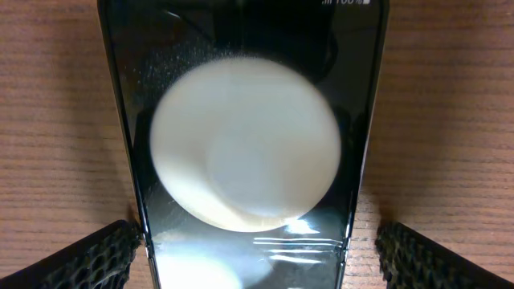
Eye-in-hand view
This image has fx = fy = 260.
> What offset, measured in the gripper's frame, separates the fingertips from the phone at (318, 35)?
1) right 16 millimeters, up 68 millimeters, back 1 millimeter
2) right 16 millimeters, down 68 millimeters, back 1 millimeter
1
